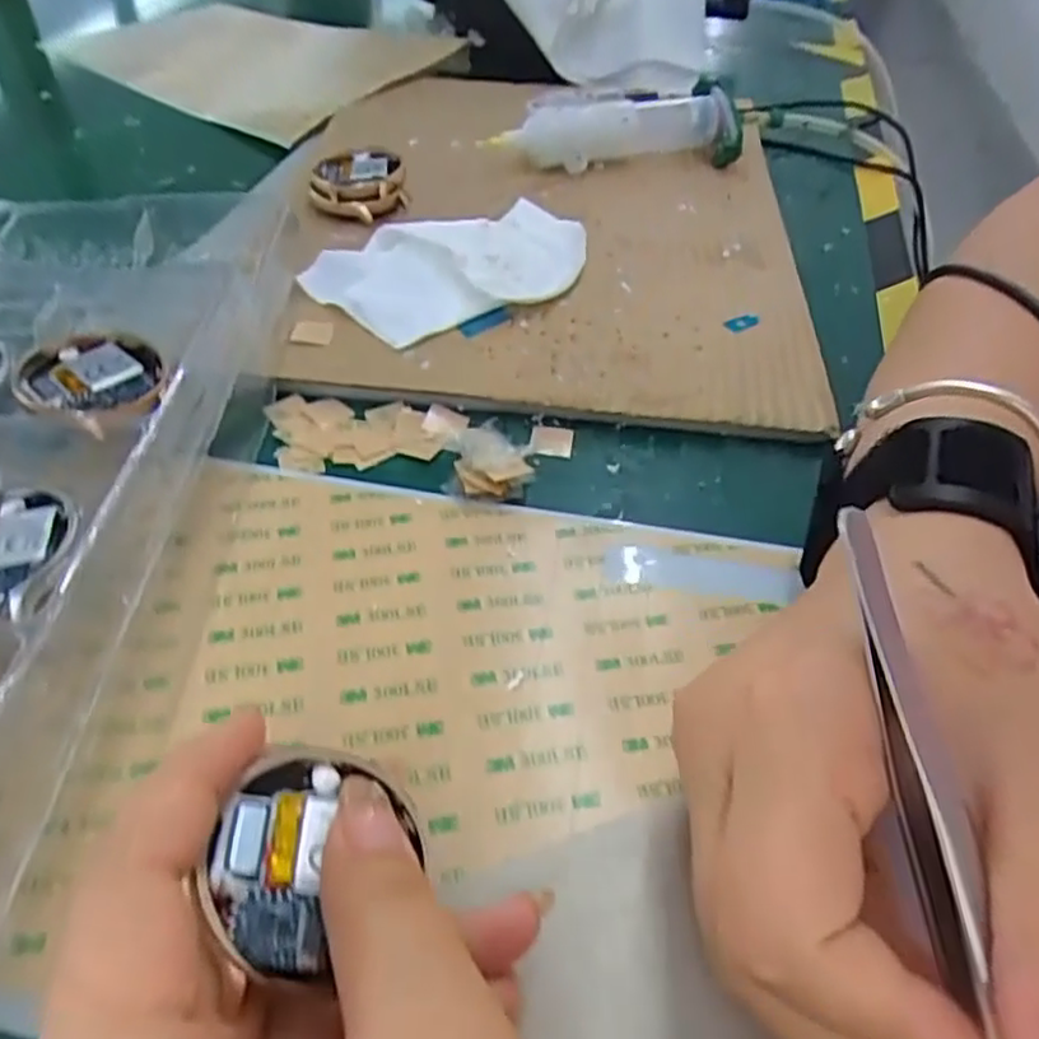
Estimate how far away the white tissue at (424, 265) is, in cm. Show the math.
Opposite edges: (330, 305), (581, 223)
Physical size ≈ 11.3 cm
Apparent size = √((581 − 330)² + (305 − 223)²) = 264 px
Focal length ≈ 820 px
Distance = focal length × physical size / apparent size = 820 × 11.3 / 264 = 35.1 cm
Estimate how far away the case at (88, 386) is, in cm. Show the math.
Opposite edges: (13, 384), (166, 384)
Physical size ≈ 4.9 cm
Apparent size = 166 − 13 = 153 px
Distance = focal length × physical size / apparent size = 820 × 4.9 / 153 = 26.3 cm
